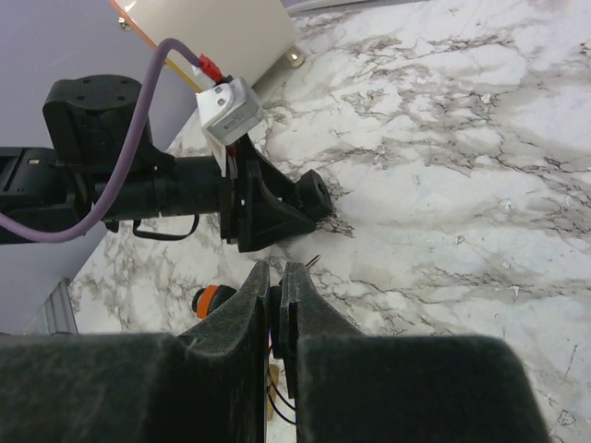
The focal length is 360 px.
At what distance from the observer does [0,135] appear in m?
0.632

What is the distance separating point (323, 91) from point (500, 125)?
0.859ft

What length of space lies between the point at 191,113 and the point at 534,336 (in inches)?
29.87

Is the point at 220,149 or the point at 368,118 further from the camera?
the point at 368,118

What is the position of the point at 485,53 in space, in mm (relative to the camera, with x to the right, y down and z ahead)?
(197, -177, 376)

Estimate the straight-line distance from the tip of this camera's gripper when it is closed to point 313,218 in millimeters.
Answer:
249

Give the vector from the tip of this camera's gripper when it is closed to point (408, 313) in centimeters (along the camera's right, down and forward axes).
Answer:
(9.8, 5.6, 14.8)

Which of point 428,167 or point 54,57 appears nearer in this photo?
point 428,167

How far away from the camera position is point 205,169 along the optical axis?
33.2 centimetres

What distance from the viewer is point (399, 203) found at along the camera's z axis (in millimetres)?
353

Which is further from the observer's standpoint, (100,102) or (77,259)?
(77,259)

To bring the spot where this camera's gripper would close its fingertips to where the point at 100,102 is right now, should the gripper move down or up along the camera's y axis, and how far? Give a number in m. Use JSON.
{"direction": "up", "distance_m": 0.104}

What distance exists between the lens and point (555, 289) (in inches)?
9.62

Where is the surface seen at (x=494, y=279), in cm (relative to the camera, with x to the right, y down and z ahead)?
(14.8, 4.2, 27.0)

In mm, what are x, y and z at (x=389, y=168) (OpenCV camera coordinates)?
(97, -58, 382)

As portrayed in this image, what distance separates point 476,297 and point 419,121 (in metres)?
0.201

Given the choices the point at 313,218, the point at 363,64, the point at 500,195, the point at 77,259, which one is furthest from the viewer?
the point at 77,259

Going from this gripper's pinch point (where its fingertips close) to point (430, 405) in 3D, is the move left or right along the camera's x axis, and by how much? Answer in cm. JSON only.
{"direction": "right", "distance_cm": 1.8}

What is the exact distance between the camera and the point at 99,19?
652 mm

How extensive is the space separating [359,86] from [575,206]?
0.981 feet

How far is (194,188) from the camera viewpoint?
0.328 metres

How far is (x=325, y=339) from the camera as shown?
1.37 inches

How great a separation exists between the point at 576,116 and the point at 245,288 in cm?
31.9

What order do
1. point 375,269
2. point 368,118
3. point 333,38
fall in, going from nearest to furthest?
point 375,269 < point 368,118 < point 333,38

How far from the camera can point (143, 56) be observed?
71.3cm

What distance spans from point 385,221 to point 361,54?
28.0cm

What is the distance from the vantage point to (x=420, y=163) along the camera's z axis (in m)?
0.360
